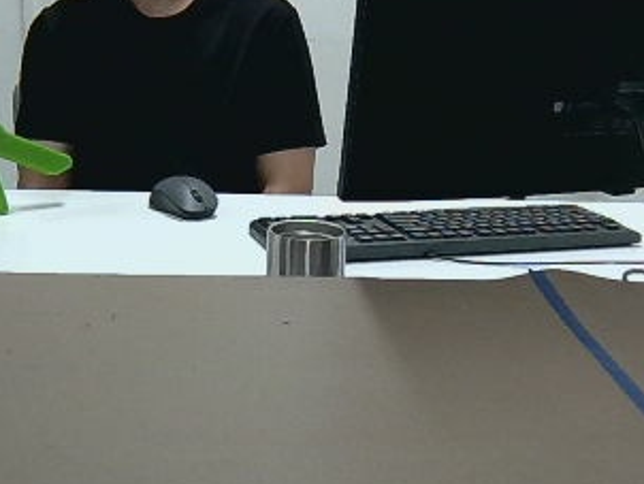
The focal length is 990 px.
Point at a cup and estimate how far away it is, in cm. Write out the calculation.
Pixel: (301, 246)
Edge pixels: (267, 247), (344, 247)
Span in pixels = 344 − 267 = 77 px
True span ≈ 5.4 cm
Distance = focal length × true span ÷ span in pixels = 990 × 5.4 ÷ 77 = 69.4 cm
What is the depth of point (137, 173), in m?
1.505
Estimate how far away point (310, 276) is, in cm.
69.1
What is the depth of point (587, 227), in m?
1.182
